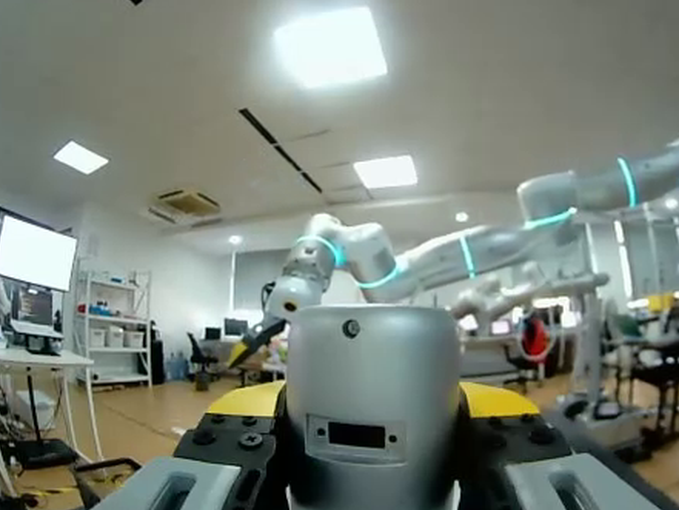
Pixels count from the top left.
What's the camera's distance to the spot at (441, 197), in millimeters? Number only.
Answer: 3957
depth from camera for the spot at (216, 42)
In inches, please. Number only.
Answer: 64.5
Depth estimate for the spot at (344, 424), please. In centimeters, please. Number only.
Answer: 7.7
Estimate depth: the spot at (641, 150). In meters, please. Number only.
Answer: 2.350
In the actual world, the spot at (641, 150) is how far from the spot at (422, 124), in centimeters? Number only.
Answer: 267.9
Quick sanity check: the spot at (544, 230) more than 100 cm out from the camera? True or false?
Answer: false
